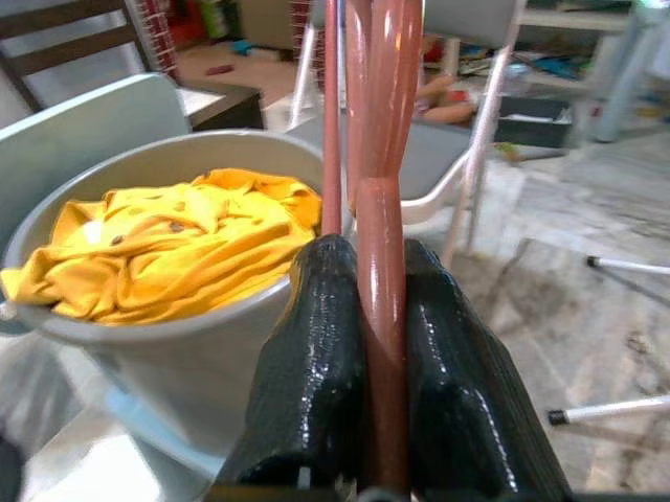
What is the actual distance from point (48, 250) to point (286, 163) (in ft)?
0.919

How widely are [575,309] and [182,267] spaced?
39.65 inches

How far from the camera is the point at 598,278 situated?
1109 millimetres

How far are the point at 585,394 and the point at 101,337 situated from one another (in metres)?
0.935

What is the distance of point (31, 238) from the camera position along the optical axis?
417 mm

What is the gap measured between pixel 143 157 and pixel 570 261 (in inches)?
42.87

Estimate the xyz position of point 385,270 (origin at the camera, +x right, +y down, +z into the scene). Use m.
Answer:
(0.008, 0.004, 0.069)

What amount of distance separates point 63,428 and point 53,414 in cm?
4.4

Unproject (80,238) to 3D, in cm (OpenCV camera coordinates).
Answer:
(-26.2, -0.8, 43.3)

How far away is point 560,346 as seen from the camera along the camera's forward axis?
965 mm

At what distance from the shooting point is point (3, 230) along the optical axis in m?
0.455

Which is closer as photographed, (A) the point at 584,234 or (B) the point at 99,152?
(B) the point at 99,152

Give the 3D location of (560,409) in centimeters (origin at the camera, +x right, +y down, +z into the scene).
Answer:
(45.5, 33.2, 86.3)

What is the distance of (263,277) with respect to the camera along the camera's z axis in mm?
353

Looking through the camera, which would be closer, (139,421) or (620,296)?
(139,421)

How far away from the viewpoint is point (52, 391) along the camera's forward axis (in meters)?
0.943

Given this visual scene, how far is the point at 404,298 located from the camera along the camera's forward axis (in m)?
0.069

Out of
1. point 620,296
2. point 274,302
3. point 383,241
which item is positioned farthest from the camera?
point 620,296

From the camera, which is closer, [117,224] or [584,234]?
[117,224]

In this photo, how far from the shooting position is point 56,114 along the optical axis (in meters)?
0.488

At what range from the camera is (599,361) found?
936mm

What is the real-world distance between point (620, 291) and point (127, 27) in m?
1.475

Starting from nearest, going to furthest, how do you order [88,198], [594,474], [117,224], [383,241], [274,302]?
1. [383,241]
2. [274,302]
3. [117,224]
4. [88,198]
5. [594,474]
